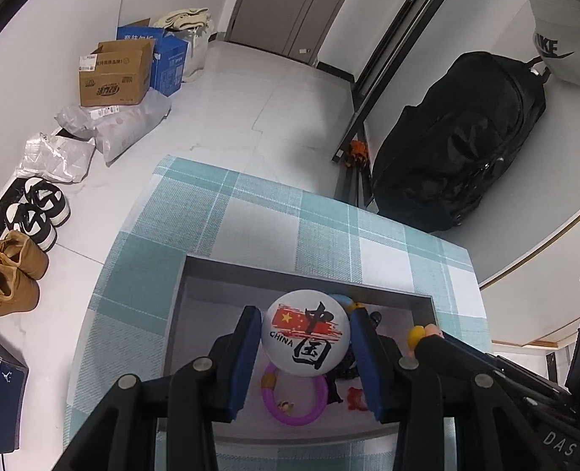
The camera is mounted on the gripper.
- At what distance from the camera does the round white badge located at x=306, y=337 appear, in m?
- ~0.111 m.
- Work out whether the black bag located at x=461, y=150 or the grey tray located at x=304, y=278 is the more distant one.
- The black bag.
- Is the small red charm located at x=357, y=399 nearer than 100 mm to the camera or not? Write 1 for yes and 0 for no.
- 0
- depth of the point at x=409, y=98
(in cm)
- ~83.8 cm.
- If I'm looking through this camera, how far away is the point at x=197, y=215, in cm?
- ~22.6 cm.
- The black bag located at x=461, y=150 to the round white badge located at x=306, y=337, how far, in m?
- ~0.415 m.
